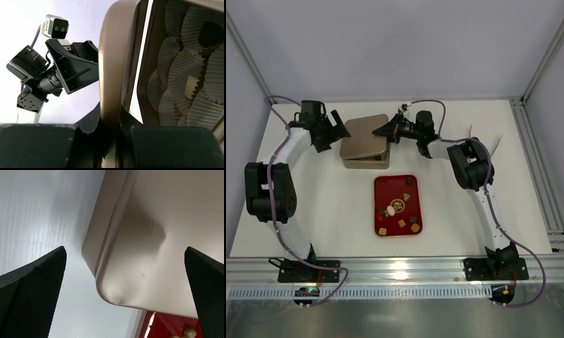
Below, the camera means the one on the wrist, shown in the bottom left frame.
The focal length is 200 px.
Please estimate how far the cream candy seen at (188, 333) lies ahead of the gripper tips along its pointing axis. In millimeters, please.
6 millimeters.
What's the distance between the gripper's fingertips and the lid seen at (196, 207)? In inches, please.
2.9 inches.
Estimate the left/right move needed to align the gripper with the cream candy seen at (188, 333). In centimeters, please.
Right: 11.5 centimeters.
